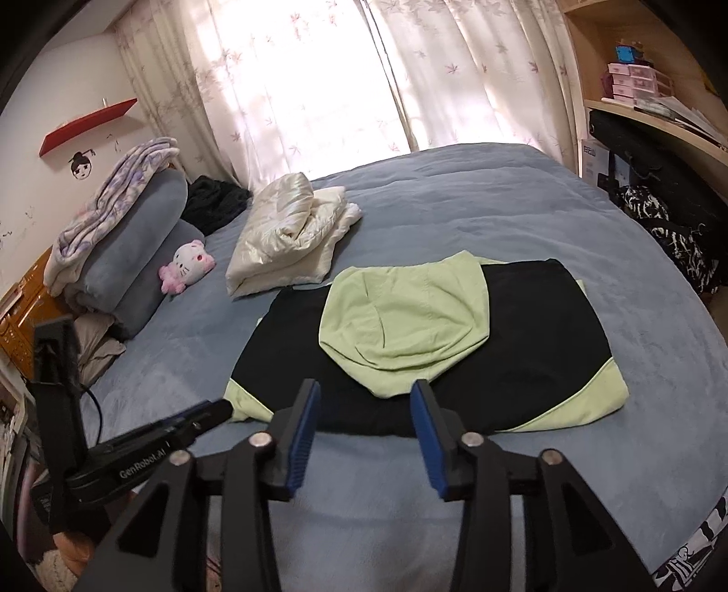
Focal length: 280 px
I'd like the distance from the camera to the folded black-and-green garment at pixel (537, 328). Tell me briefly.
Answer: It's about 31.1 centimeters away.
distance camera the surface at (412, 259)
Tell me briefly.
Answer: 53.9 centimeters or so.
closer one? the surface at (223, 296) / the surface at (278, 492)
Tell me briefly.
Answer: It's the surface at (278, 492).
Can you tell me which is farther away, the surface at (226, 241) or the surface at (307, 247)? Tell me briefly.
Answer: The surface at (226, 241) is more distant.
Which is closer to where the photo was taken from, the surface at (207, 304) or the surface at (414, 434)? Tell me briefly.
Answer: The closer one is the surface at (414, 434).
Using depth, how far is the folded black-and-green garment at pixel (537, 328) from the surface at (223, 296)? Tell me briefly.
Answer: Roughly 72.7 centimeters in a straight line.
